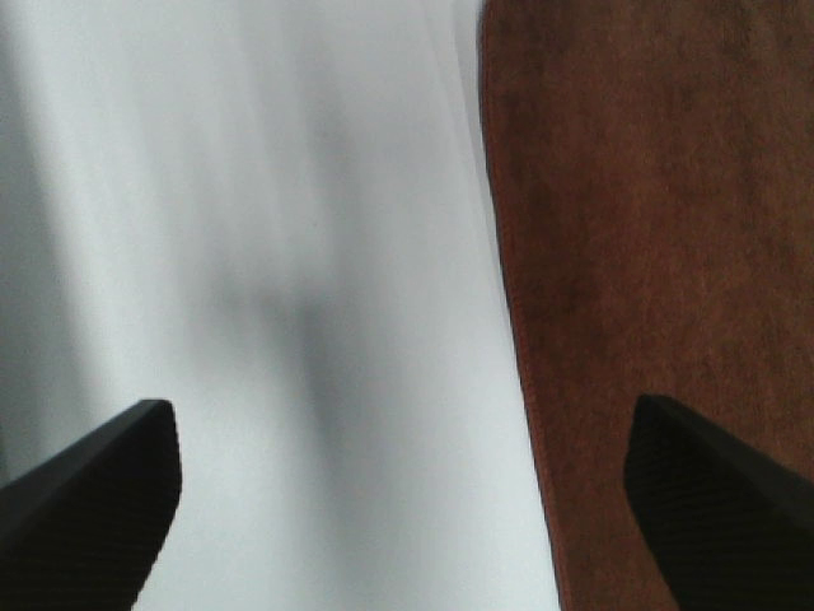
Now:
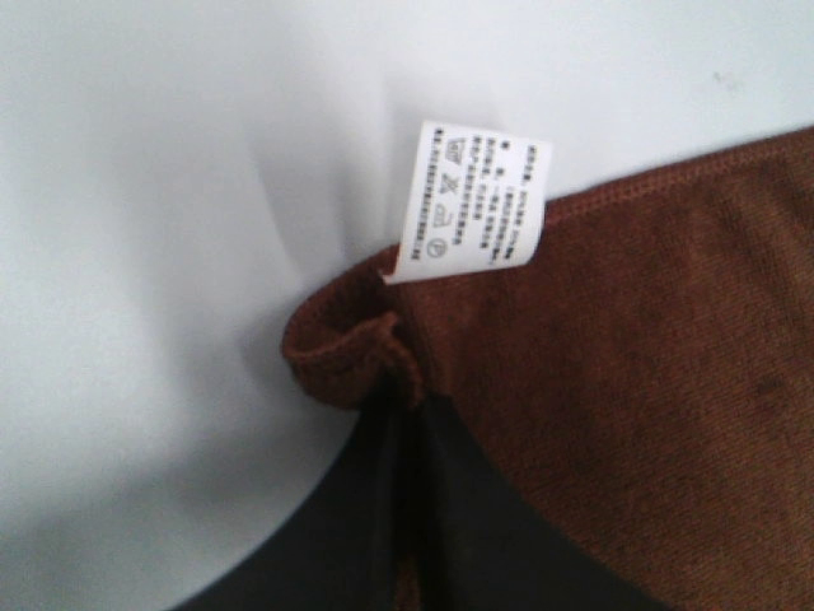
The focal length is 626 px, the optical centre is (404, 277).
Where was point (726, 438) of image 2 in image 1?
[778, 92]
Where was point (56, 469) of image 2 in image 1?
[434, 39]
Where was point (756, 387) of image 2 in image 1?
[802, 68]
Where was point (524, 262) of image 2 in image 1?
out of view
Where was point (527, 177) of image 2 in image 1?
out of view
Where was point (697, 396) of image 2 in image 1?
[765, 65]
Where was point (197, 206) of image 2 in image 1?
out of view
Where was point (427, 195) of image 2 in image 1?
out of view
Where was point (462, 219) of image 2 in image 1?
out of view
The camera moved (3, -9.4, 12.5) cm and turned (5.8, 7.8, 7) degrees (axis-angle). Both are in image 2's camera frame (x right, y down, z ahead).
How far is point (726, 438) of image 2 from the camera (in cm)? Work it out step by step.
Same point in image 1: (778, 92)
Lens distortion: small
With the camera's turn undone = (778, 92) rotated by (-5.8, -7.8, -7) degrees = (644, 134)
Shift in y = 134 − 438 = -304 px
Pixels from centre = 134 − 277 = -143 px
Depth = (focal length × move down − pixels from centre × move ahead) / shift = (626 × (-9.4) − (-143) × 12.5) / (-304) = (-5884.4 − (-1787.5)) / (-304) = -4096.9 / (-304) = 13.5 cm
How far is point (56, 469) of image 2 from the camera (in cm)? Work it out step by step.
Same point in image 1: (434, 39)
Lens distortion: small
With the camera's turn undone = (434, 39) rotated by (-5.8, -7.8, -7) degrees = (324, 111)
Shift in y = 111 − 469 = -358 px
Pixels from centre = 111 − 277 = -166 px
Depth = (focal length × move down − pixels from centre × move ahead) / shift = (626 × (-9.4) − (-166) × 12.5) / (-358) = (-5884.4 − (-2075)) / (-358) = -3809.4 / (-358) = 10.6 cm
